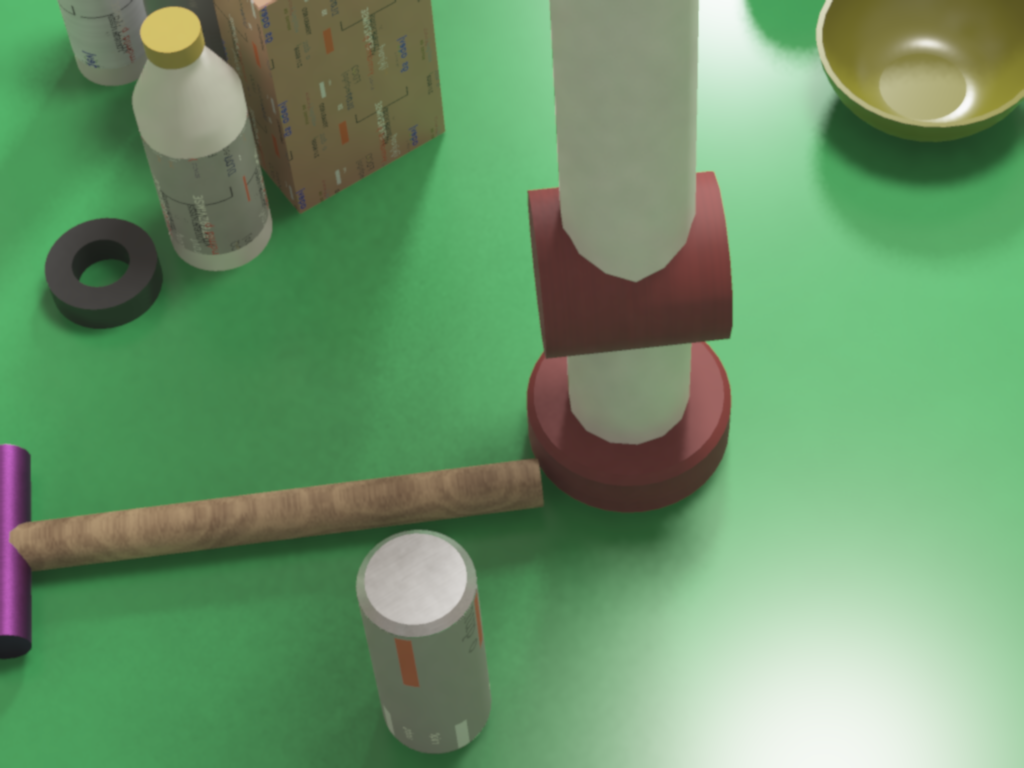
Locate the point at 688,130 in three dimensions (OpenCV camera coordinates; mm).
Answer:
(75, -108, 964)

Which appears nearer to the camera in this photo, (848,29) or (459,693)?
(459,693)

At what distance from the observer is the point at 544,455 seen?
1150mm

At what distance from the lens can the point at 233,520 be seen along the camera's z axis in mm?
1137

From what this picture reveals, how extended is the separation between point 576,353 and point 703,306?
0.214 ft

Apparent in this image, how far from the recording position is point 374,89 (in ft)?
4.031

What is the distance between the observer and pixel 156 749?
1.097 m

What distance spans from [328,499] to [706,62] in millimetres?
366

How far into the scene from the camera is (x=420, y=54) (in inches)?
48.47

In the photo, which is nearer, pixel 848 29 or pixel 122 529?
pixel 122 529

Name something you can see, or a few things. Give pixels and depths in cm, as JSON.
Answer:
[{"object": "bowl", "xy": [925, 63], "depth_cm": 130.3}]

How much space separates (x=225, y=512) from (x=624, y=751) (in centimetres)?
23.4

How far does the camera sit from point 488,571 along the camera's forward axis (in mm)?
1142

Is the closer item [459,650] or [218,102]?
[459,650]

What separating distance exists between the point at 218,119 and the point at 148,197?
142 millimetres

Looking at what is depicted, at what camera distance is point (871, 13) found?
51.36 inches

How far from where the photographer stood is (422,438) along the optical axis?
3.891 ft

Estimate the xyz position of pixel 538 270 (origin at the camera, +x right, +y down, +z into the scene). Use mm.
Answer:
(12, -52, 1026)
